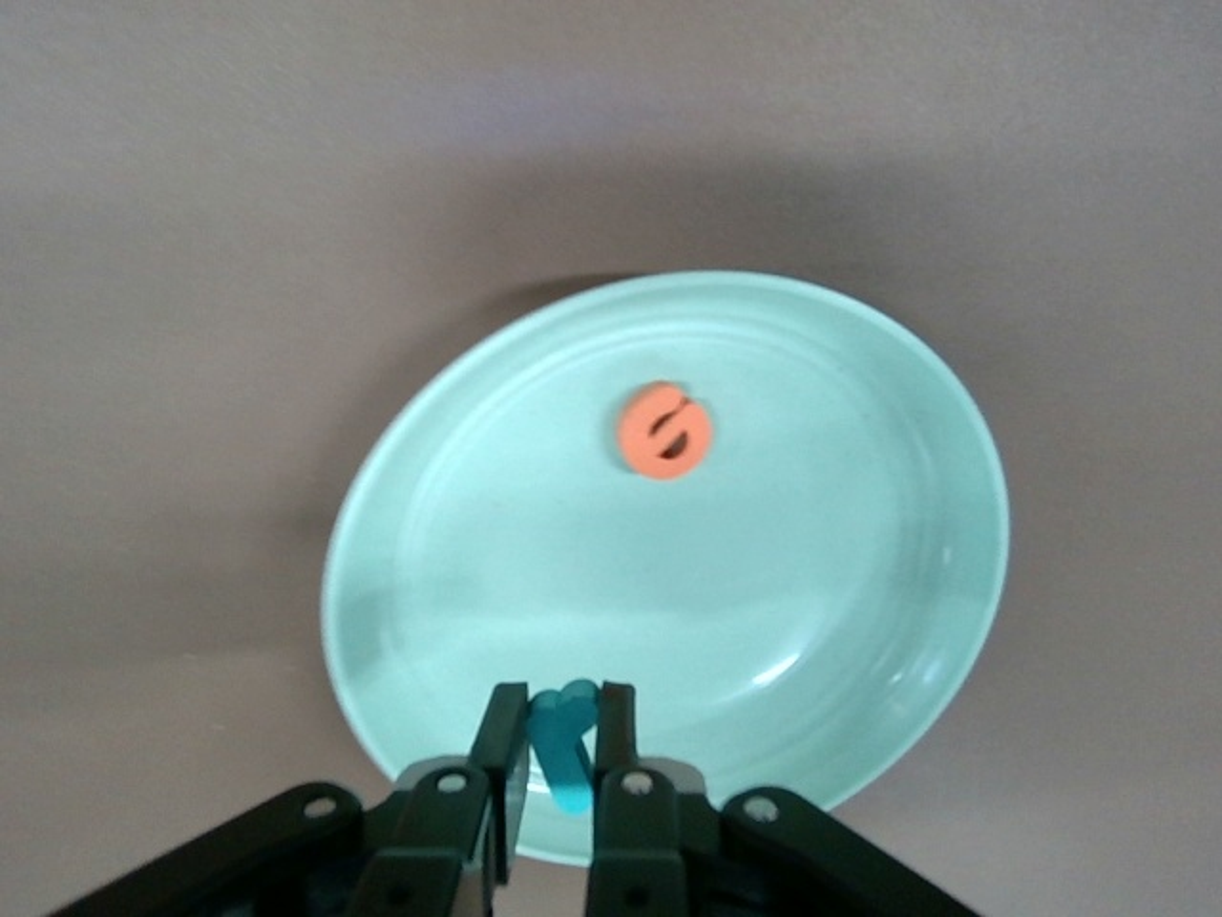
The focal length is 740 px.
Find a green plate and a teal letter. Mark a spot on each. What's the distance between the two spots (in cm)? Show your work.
Green plate: at (839, 629), depth ≈ 24.8 cm
Teal letter: at (566, 742), depth ≈ 14.5 cm
Difference in the image plane ≈ 8.5 cm
Depth difference = 24.8 − 14.5 = 10.3 cm
Distance = √(difference in the image plane² + depth difference²) = √(8.5² + 10.3²) = 13.4 cm
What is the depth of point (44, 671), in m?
0.216
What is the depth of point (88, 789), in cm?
23.4
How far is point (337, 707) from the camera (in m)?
0.237
